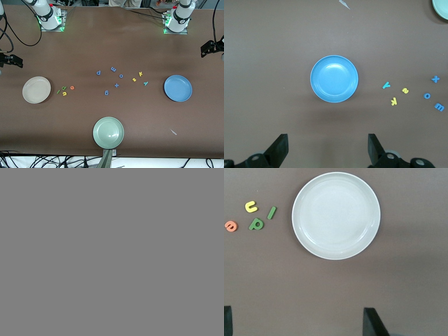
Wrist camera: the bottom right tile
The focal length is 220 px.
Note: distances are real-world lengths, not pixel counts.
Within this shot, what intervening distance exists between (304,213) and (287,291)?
205mm

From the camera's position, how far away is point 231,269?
534mm

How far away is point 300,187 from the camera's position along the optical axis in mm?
493

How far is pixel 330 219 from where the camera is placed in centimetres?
51.9

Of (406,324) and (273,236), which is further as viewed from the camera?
(406,324)

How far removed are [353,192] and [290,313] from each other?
0.343 metres

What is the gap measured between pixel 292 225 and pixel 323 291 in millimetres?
186

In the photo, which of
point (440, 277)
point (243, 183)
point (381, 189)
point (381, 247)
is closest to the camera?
point (243, 183)

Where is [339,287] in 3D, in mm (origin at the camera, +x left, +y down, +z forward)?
(-7, 89, 577)

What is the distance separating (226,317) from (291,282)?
424mm

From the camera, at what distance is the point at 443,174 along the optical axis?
1.697 ft

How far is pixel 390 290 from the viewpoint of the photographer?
592mm

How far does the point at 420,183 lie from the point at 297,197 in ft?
0.928

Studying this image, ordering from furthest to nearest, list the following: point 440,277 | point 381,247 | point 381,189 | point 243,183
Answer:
point 440,277, point 381,247, point 381,189, point 243,183

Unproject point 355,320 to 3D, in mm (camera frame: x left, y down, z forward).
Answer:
(-50, 176, 608)

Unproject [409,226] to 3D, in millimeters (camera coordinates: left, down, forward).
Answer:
(-174, -62, 547)

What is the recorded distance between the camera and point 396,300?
1.974 ft

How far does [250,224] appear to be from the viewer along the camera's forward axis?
1.655 feet

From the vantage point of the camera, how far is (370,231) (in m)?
0.522

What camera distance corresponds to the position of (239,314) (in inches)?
22.54

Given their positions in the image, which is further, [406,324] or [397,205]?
[406,324]

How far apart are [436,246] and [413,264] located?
7.0 centimetres
